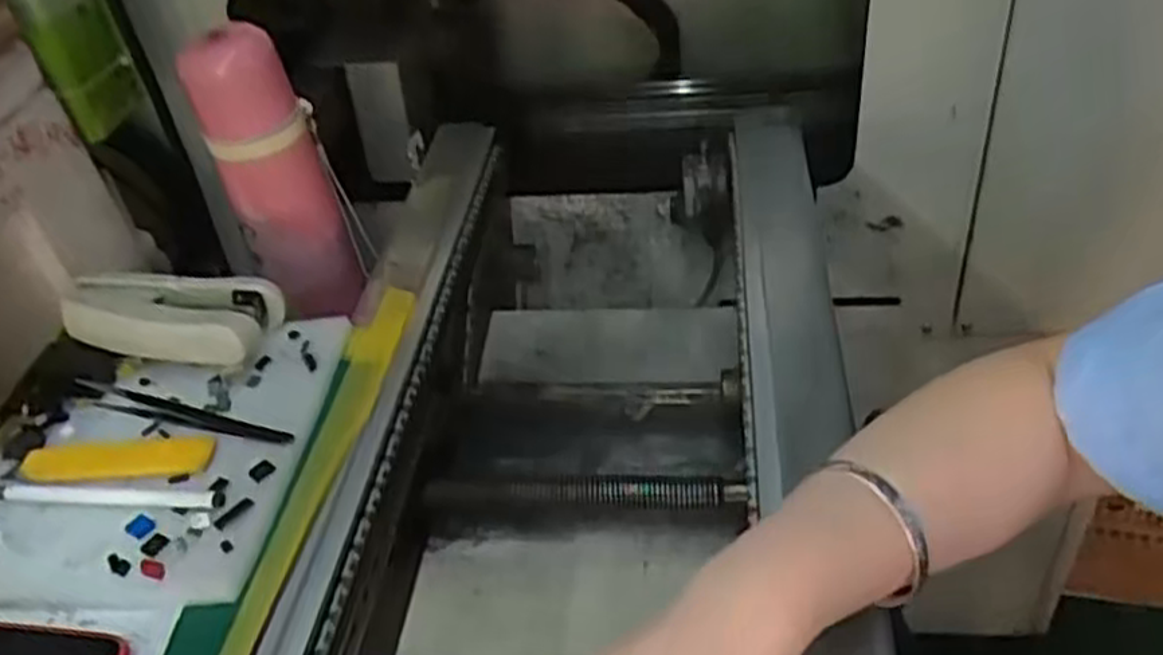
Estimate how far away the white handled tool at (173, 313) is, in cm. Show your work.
Opposite edges: (60, 315), (283, 323)
Real size across the view ~ 12.2 cm
Size in the image = sqrt((283 - 60)**2 + (323 - 315)**2) = 223 px
Focal length ~ 940 px
Distance from the camera = focal length * real size / size in the image = 940 * 12.2 / 223 = 51.4 cm
